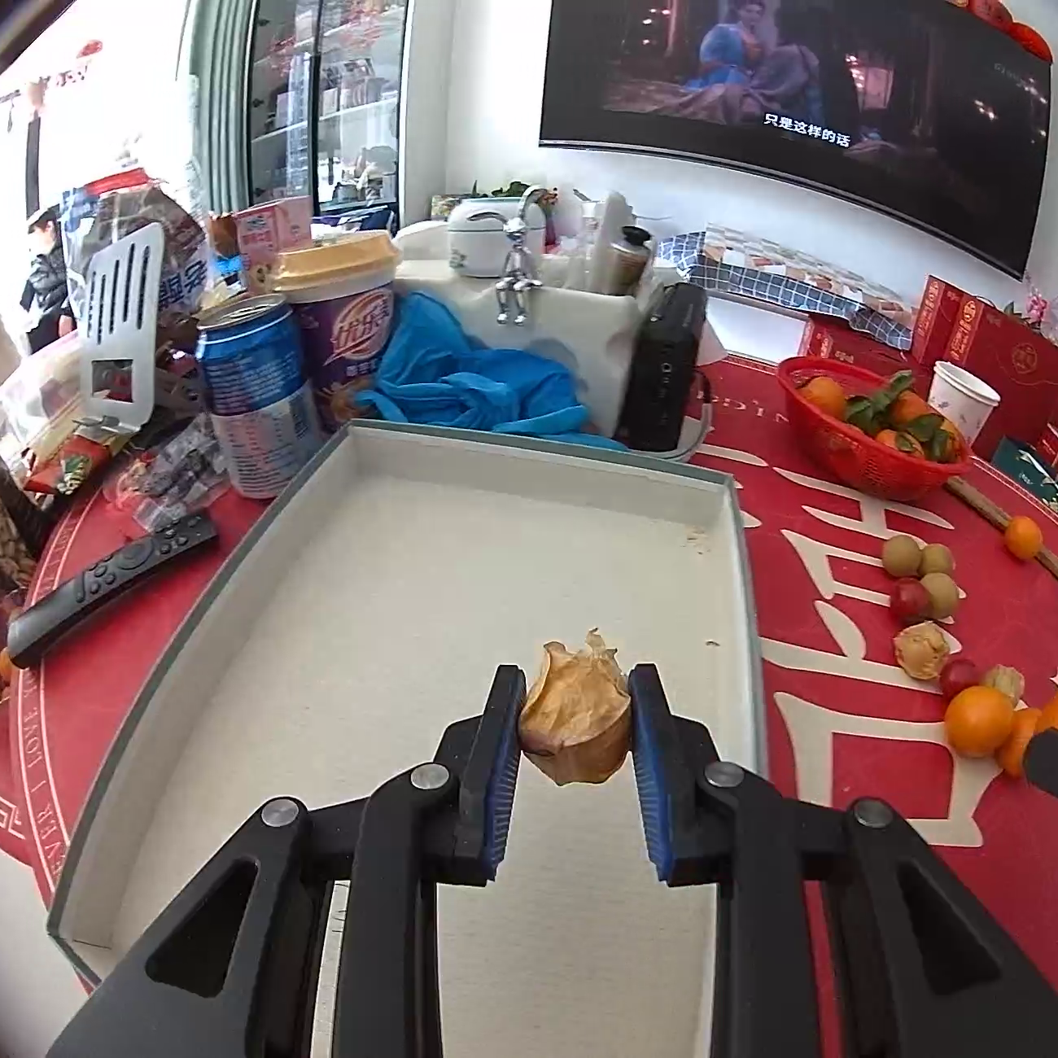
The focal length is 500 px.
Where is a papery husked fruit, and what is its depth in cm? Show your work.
Position in the image: (579, 717)
Edges: (522, 710), (629, 705)
Size in pixels = √((629 - 522)² + (710 - 705)²) = 107 px
Physical size ≈ 2.3 cm
Depth = focal length × physical size / size in pixels = 500 × 2.3 / 107 = 10.7 cm
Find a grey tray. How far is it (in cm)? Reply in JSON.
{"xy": [731, 522], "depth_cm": 22.5}
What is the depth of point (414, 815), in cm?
6.8
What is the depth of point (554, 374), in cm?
28.0
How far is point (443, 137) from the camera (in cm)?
141.0
